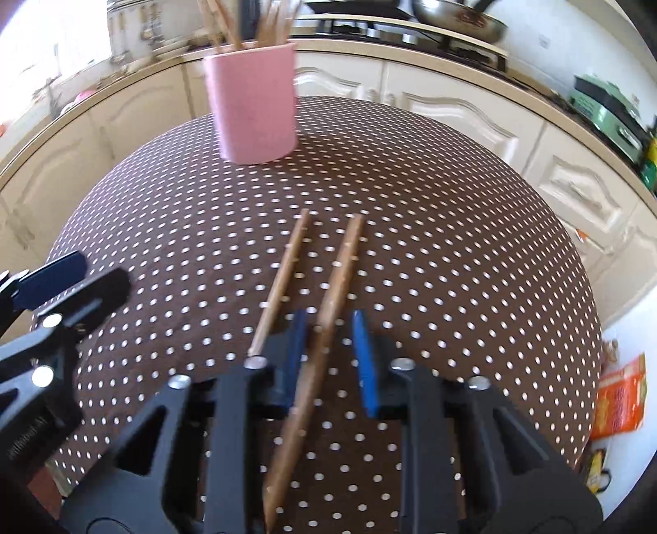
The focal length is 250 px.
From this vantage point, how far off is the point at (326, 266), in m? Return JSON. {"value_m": 0.152}
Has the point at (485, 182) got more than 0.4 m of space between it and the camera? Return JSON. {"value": false}
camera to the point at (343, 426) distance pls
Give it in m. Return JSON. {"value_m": 0.096}
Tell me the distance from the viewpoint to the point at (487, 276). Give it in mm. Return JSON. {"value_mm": 153}
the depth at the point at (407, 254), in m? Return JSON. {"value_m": 0.162}
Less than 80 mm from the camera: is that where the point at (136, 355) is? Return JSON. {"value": false}
